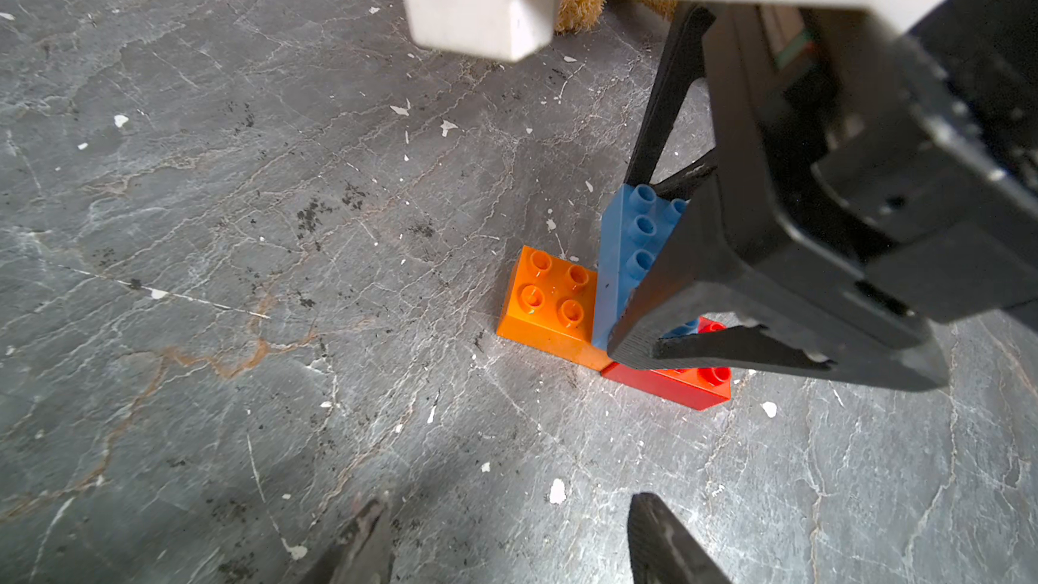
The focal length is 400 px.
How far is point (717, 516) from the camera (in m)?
0.158
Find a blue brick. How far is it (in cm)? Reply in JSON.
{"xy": [640, 217], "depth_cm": 15.6}
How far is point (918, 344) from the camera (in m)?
0.076
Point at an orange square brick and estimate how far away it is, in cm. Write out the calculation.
Position in the image: (548, 307)
Edge pixels: (549, 353), (580, 267)
Apparent size = √((580 − 549)² + (353 − 267)²) = 91 px
Physical size ≈ 3.5 cm
Distance from the camera = focal length × physical size ÷ apparent size = 400 × 3.5 ÷ 91 = 15.4 cm
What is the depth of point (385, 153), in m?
0.193
